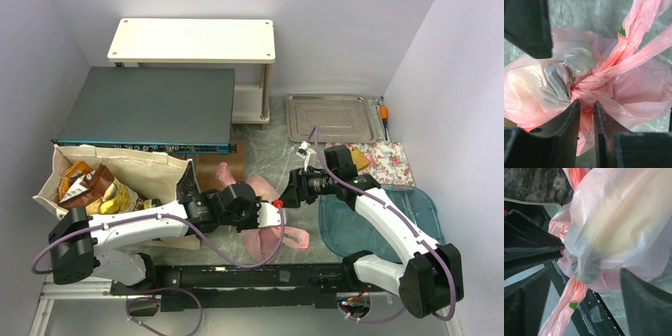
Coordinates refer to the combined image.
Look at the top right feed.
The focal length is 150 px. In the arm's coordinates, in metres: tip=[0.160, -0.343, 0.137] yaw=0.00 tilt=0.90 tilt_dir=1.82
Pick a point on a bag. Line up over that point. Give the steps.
Bag: pixel (529, 91)
Going straight down, the gripper lands at: (587, 102)
Gap right in the image ≈ -0.053 m
Gap up in the image ≈ 0.011 m
Image right, in the arm's axes = (cos(yaw), sin(yaw)) = (cos(0.00), sin(0.00)) = (1.000, 0.000)
Image up, in the arm's axes = (-sin(yaw), cos(yaw)) = (0.000, 1.000)
Move = gap right · image right + gap up · image up = -0.053 · (1.000, 0.000) + 0.011 · (0.000, 1.000) = (-0.053, 0.011) m
New position = tip + move = (0.160, -0.343) + (-0.053, 0.011) = (0.107, -0.332) m
Length of the move = √((-0.053)² + 0.011²) = 0.054 m
Lined up before the move (within 0.02 m)? 0.054 ≥ 0.02, so no
